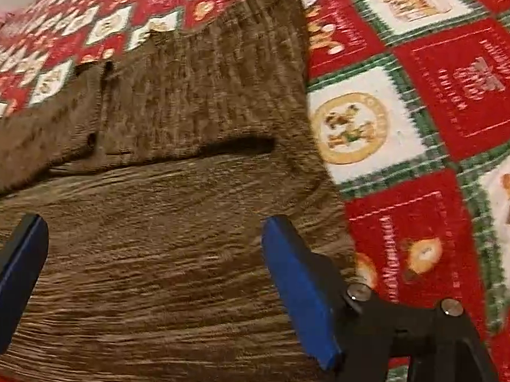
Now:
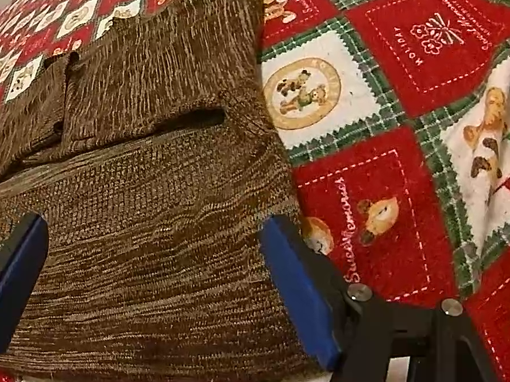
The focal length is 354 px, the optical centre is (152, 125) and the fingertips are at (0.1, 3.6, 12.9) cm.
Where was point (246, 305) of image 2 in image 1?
[294, 337]
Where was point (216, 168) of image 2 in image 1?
[265, 198]
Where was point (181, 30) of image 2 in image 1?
[226, 51]
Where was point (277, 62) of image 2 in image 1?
[325, 94]
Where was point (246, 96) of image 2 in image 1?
[300, 129]
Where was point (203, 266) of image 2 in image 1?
[252, 297]
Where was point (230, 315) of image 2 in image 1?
[279, 346]
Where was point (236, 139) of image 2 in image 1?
[287, 171]
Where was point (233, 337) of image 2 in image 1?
[281, 367]
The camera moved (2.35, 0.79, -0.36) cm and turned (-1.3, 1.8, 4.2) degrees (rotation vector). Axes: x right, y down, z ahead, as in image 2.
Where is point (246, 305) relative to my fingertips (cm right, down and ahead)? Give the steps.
Same point in image 1: (294, 337)
Lens distortion: too large to triangulate
Depth: about 12.8 cm
Right of the camera: about 3.8 cm
Down from the camera: about 7.4 cm
Offset = (right, down, depth) - fingertips = (3.8, 7.4, 12.8) - (0.1, 3.6, 12.9) = (3.7, 3.8, -0.1) cm
Between the fingers? no
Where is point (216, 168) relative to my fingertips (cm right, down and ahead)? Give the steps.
Same point in image 1: (265, 198)
Lens distortion: too large to triangulate
Depth: about 18.5 cm
Right of the camera = (x - centre x) * depth / focal length = (216 - 152) * 18.5 / 354 = 3.3 cm
Down from the camera = (y - centre y) * depth / focal length = (168 - 125) * 18.5 / 354 = 2.2 cm
Offset = (right, down, depth) - fingertips = (3.3, 2.2, 18.5) - (0.1, 3.6, 12.9) = (3.2, -1.4, 5.6) cm
Between the fingers? no
